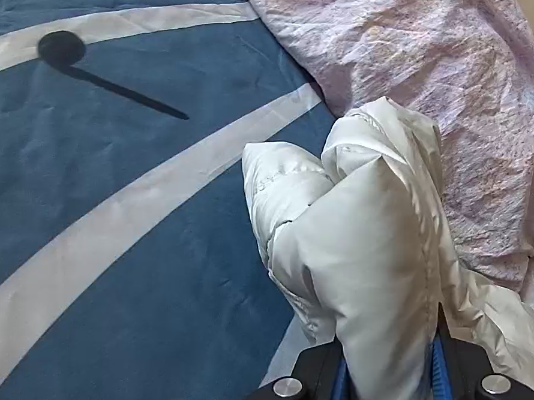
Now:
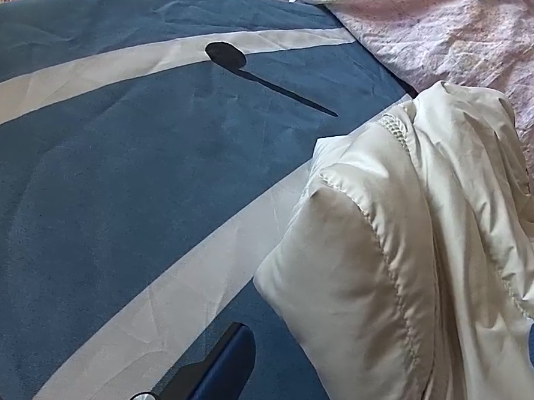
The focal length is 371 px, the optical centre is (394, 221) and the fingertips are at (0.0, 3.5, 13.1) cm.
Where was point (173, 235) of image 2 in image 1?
out of view
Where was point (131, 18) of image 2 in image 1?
out of view
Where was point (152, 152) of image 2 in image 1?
out of view
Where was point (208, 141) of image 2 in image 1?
out of view
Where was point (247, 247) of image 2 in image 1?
[21, 319]
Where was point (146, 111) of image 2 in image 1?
out of view
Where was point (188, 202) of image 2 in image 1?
out of view
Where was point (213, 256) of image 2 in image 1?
out of view
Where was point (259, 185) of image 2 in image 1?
[45, 232]
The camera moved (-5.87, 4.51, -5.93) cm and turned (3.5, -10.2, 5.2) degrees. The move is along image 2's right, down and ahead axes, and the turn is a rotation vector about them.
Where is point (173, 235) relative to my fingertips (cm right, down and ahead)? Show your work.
Same point in image 1: out of view, so can't triangulate
Depth ≈ 13.9 cm
Right of the camera ≈ -9.5 cm
Down from the camera ≈ 0.6 cm
From the fingertips = (right, down, depth) − fingertips = (-9.5, 0.6, 13.9) − (0.0, 3.5, 13.1) = (-9.5, -2.9, 0.8) cm
Between the fingers? no
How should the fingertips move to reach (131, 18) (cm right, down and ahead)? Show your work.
Same point in image 1: out of view, so can't triangulate
Depth ≈ 17.4 cm
Right of the camera ≈ -17.8 cm
Down from the camera ≈ -13.7 cm
From the fingertips = (right, down, depth) − fingertips = (-17.8, -13.7, 17.4) − (0.0, 3.5, 13.1) = (-17.8, -17.2, 4.3) cm
Between the fingers? no
